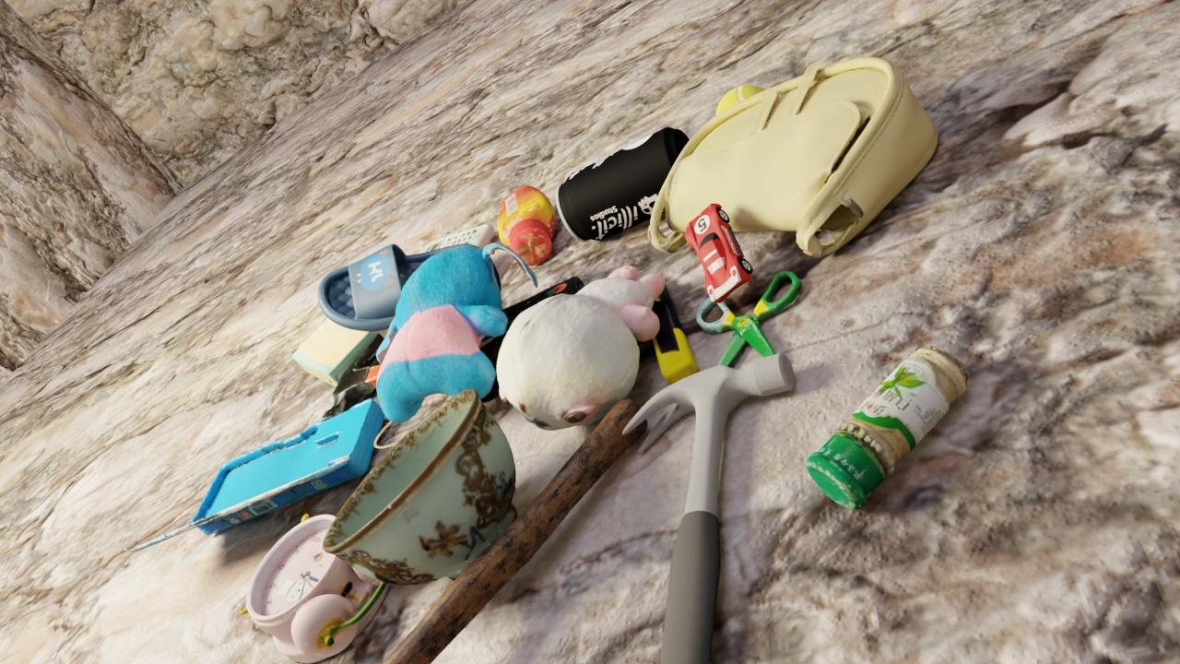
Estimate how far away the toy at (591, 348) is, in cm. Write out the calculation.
Edges: (505, 334), (657, 334)
Physical span across the line of sight ≈ 13.0 cm
Apparent span = 657 - 505 = 152 px
Focal length ≈ 850 px
Distance = focal length * physical span / apparent span = 850 * 13.0 / 152 = 72.7 cm
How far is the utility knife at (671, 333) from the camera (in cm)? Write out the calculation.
Edges: (656, 298), (686, 377)
Physical span across the line of sight ≈ 7.4 cm
Apparent span = sqrt((686 - 656)^2 + (377 - 298)^2) = 85 px
Distance = focal length * physical span / apparent span = 850 * 7.4 / 85 = 74.0 cm
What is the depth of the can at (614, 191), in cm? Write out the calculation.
Edges: (557, 206), (688, 140)
Physical span across the line of sight ≈ 15.7 cm
Apparent span = sqrt((688 - 557)^2 + (206 - 140)^2) = 147 px
Distance = focal length * physical span / apparent span = 850 * 15.7 / 147 = 90.8 cm
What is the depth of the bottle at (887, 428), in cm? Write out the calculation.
Edges: (955, 358), (823, 492)
Physical span across the line of sight ≈ 11.3 cm
Apparent span = sqrt((955 - 823)^2 + (492 - 358)^2) = 188 px
Distance = focal length * physical span / apparent span = 850 * 11.3 / 188 = 51.1 cm
